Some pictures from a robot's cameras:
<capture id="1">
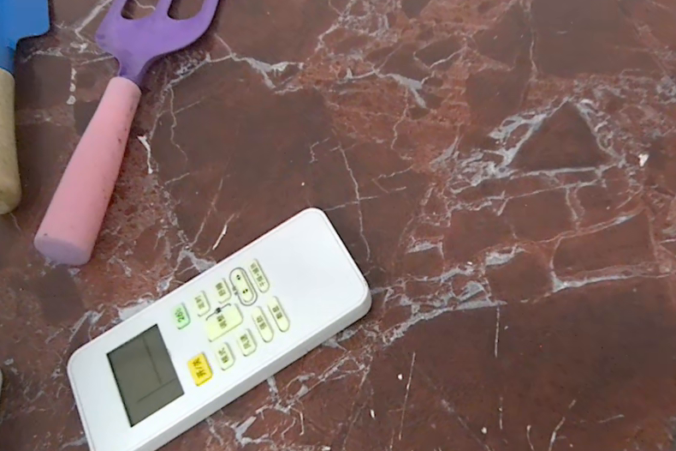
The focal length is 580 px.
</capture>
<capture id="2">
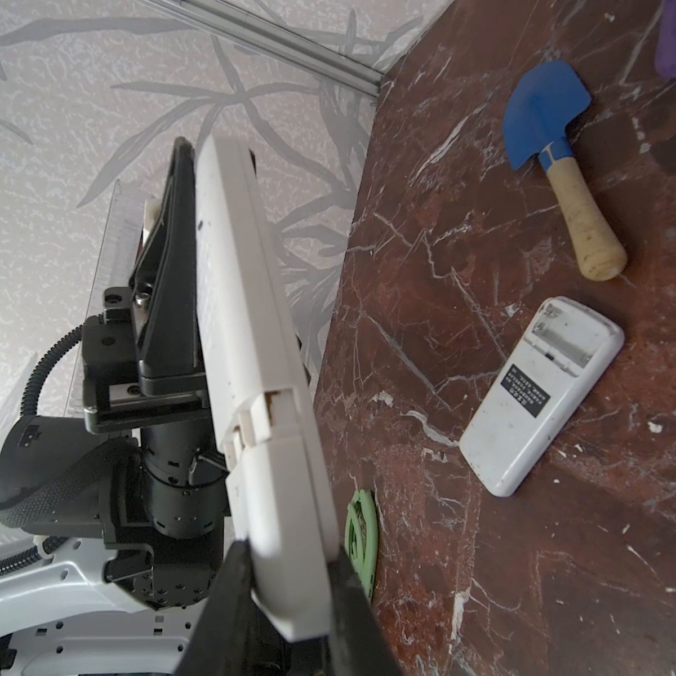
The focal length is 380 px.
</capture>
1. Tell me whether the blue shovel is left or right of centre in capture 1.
Left
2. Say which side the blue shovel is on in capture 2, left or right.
Right
